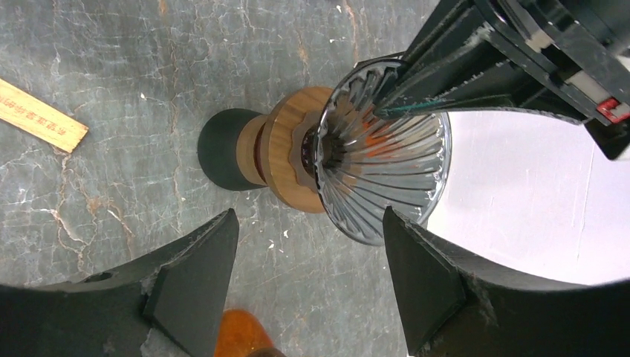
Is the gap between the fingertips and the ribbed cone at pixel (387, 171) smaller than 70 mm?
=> Nope
